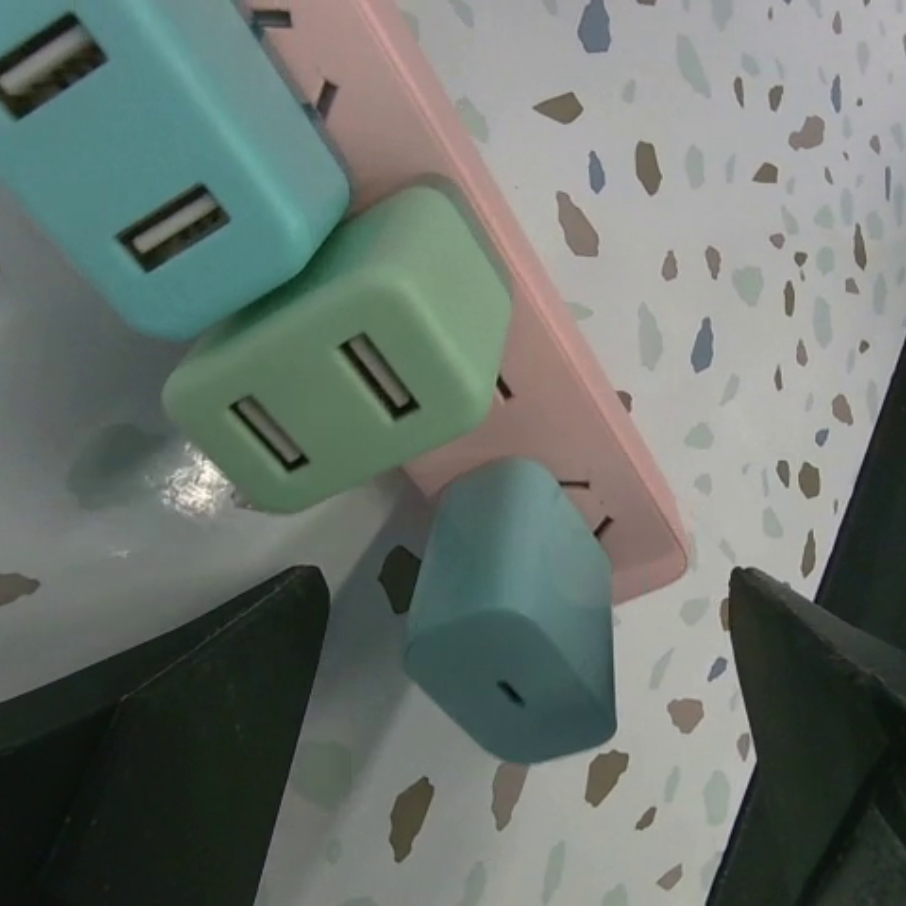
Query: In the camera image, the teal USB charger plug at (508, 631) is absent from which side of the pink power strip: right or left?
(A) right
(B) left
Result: B
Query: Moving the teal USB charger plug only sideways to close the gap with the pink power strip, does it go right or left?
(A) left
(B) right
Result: A
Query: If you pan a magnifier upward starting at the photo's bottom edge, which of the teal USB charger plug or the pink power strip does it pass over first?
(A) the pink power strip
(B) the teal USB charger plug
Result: B
